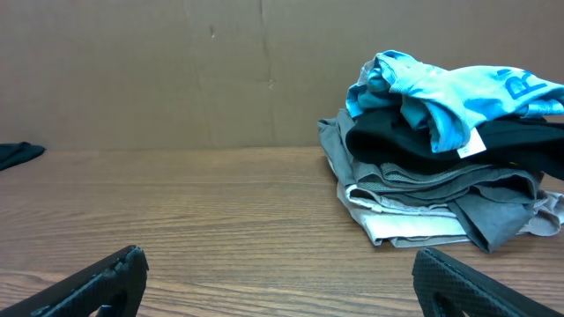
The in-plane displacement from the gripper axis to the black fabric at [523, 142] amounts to 0.248 metres to the right and 0.035 metres down.
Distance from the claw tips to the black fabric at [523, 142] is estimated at 0.320 metres.
